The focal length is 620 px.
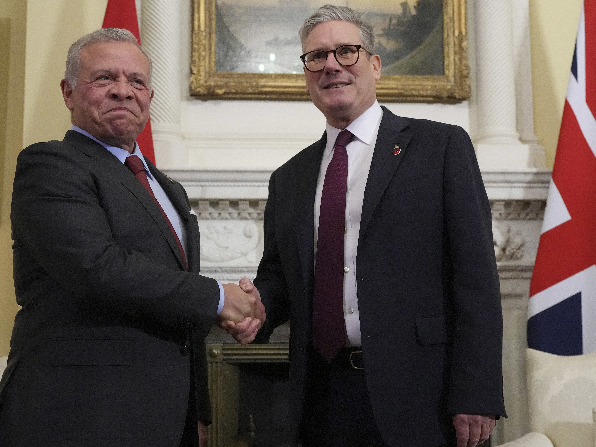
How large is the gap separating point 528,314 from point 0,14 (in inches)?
138

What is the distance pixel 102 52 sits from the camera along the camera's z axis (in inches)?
68.1

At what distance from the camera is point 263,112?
3616 mm

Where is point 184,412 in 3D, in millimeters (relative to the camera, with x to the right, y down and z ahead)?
(-288, 481, 1566)

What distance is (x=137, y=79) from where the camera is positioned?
1766 mm

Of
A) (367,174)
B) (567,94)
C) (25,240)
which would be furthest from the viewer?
(567,94)

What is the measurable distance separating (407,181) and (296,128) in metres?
1.95

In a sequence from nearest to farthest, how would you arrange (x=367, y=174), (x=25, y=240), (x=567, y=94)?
(x=25, y=240) < (x=367, y=174) < (x=567, y=94)

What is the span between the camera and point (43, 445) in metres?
1.42

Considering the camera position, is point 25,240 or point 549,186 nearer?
point 25,240

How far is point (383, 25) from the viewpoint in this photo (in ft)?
12.1

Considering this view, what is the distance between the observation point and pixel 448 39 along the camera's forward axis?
3666 mm

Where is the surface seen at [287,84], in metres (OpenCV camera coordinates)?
(-0.06, -0.80, 3.56)

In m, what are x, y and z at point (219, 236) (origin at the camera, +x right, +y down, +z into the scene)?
(-0.43, 0.07, 3.39)

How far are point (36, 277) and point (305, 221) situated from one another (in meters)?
0.77

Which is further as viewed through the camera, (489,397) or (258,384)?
(258,384)

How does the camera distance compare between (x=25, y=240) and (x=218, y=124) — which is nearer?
(x=25, y=240)

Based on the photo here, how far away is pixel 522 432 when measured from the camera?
10.8 feet

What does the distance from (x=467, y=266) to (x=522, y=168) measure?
208 centimetres

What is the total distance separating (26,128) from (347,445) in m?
2.66

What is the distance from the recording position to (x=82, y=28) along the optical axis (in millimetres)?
3528

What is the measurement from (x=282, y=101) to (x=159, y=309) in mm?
2327

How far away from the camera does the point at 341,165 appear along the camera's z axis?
188 centimetres
